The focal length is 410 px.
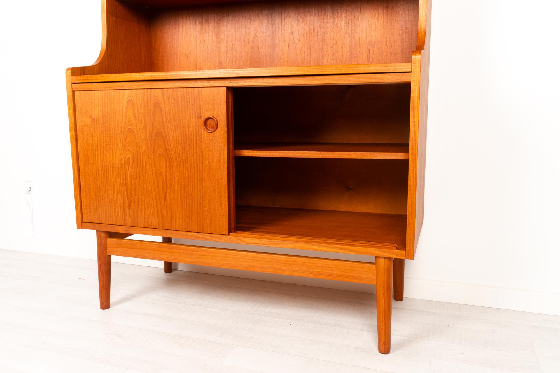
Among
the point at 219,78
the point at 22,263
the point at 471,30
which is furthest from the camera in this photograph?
the point at 22,263

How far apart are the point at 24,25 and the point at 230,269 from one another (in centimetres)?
135

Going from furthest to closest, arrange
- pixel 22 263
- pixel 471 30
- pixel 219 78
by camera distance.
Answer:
pixel 22 263 → pixel 471 30 → pixel 219 78

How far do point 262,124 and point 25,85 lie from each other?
1.12 meters

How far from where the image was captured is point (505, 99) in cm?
122

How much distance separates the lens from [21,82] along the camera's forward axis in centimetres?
179

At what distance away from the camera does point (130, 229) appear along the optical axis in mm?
1157

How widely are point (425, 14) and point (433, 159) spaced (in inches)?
18.8

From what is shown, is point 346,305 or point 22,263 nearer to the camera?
point 346,305

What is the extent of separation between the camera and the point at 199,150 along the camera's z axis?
104cm

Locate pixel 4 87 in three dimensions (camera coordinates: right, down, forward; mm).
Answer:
(-1226, -442, 1839)

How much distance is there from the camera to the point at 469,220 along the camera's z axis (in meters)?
1.30

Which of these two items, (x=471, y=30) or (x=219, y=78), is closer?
(x=219, y=78)

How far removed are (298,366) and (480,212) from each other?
742mm

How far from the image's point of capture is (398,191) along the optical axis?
1289 millimetres

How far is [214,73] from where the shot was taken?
100cm

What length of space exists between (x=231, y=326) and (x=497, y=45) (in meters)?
1.12

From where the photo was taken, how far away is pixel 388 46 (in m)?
1.22

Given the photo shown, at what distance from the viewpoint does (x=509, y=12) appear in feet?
3.88

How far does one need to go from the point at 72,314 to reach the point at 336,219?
2.79 ft

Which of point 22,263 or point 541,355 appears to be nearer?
point 541,355

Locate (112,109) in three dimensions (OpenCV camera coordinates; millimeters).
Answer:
(-453, -208, 1115)

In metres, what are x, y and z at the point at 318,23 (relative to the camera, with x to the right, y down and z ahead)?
(0.12, -0.50, 1.28)
